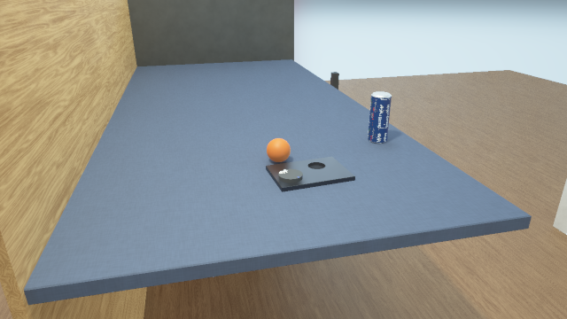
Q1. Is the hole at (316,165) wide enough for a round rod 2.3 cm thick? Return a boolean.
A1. true

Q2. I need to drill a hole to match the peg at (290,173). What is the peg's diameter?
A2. roughly 5.3 cm

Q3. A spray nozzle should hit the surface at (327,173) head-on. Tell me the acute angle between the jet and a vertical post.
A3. roughly 2°

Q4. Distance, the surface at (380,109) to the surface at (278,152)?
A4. roughly 31.0 cm

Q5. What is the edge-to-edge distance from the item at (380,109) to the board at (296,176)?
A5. roughly 16.8 cm

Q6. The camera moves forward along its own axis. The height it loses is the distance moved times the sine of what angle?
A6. roughly 23°

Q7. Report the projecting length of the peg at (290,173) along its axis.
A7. roughly 0.9 cm

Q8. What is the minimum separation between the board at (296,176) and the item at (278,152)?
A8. roughly 1.2 cm

